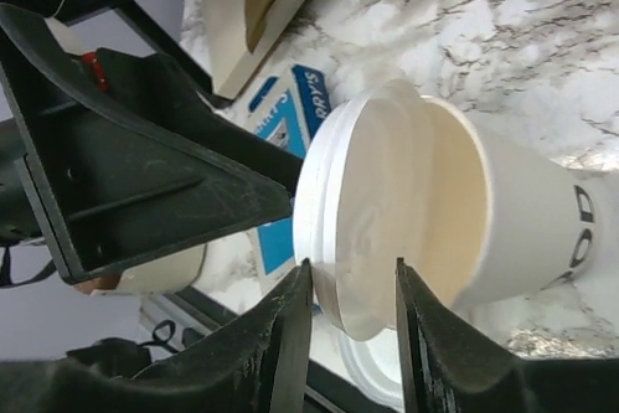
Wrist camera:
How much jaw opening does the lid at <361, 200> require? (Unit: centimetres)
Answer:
4.7
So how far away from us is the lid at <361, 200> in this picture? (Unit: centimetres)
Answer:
15.7
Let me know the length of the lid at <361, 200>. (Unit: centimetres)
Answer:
8.1
